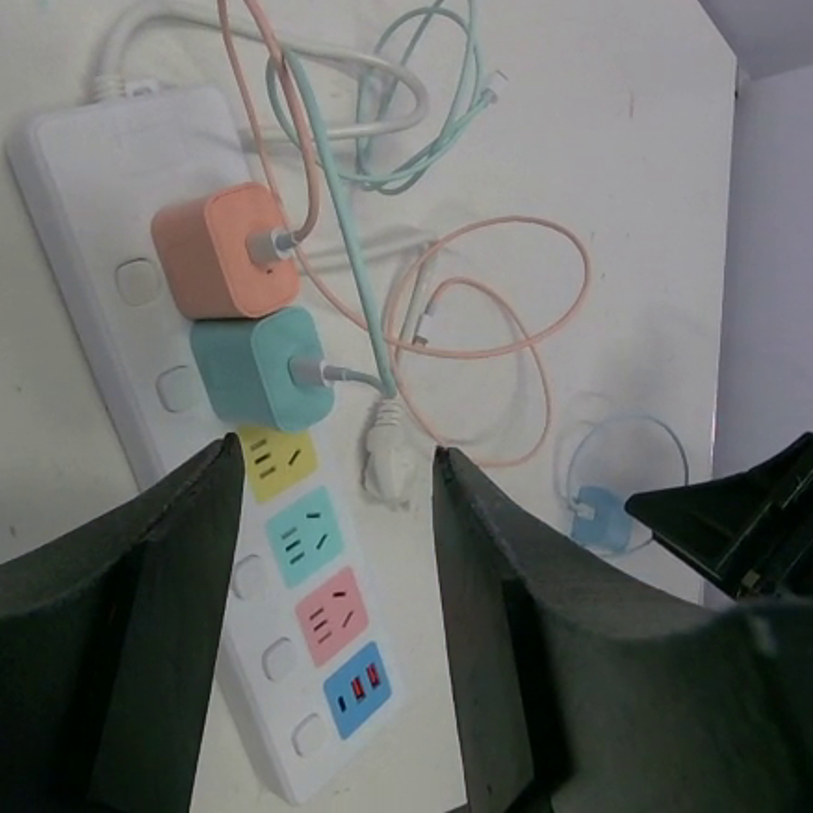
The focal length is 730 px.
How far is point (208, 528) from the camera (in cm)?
11.8
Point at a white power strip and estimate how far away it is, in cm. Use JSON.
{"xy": [307, 665], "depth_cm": 31.6}
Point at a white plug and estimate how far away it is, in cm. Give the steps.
Location: (390, 470)
Opposite edges: (390, 505), (396, 400)
Size in pixels = sqrt((396 - 390)^2 + (505 - 400)^2) = 105 px
Actual size: about 5.5 cm
Depth = focal length * actual size / size in pixels = 730 * 5.5 / 105 = 38.2 cm
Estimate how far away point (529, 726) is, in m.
0.064
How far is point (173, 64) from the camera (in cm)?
30.1
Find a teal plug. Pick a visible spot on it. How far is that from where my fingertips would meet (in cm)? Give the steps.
Where the fingertips would meet: at (335, 458), depth: about 14.9 cm
Teal plug: at (242, 357), depth: about 24.7 cm
Ahead = object depth - fingertip depth = 24.7 - 14.9 = 9.8 cm
Right of the fingertips: about -3.6 cm
Down from the fingertips: about -2.3 cm
Total distance = sqrt(ahead^2 + right^2 + down^2) = sqrt(9.8^2 + (-3.6)^2 + (-2.3)^2) = 10.7 cm
